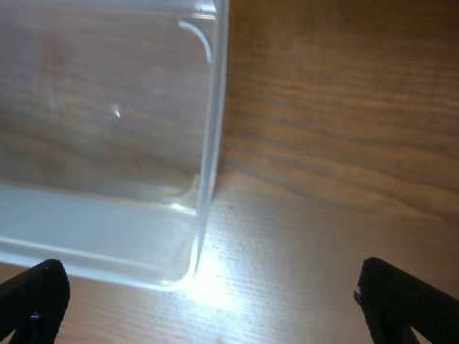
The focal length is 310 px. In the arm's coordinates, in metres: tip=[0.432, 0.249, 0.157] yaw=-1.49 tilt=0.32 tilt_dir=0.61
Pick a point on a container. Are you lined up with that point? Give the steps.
Container: at (67, 89)
Spot straight below the gripper: (241, 182)
Error right in the picture ≈ -0.153 m
Error up in the picture ≈ 0.077 m
Picture right, in the arm's axes = (cos(yaw), sin(yaw)) = (cos(-1.49), sin(-1.49)) = (0.081, -0.997)
Picture up, in the arm's axes = (-sin(yaw), cos(yaw)) = (0.997, 0.081)
Move = error right × picture right + error up × picture up = -0.153 × (0.081, -0.997) + 0.077 × (0.997, 0.081) = (0.064, 0.159) m
Target = tip + move = (0.432, 0.249) + (0.064, 0.159) = (0.496, 0.408) m
Distance to move = √(0.064² + 0.159²) = 0.171 m
Lined up (within 0.02 m)? 0.171 ≥ 0.02, so no
